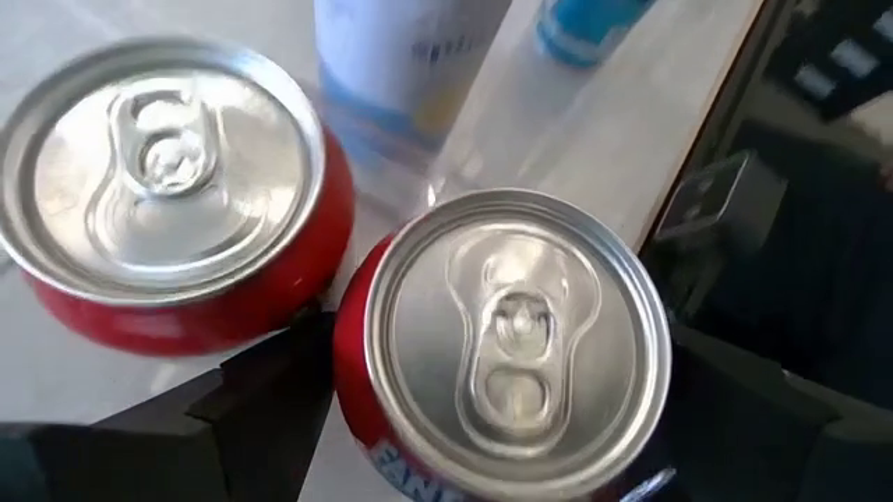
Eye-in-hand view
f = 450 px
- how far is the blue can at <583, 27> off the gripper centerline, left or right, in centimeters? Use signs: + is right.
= 6.1
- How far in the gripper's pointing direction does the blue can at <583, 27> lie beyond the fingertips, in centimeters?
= 17.1
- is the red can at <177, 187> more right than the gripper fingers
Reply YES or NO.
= NO
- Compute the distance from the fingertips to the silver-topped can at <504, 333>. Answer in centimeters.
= 3.3
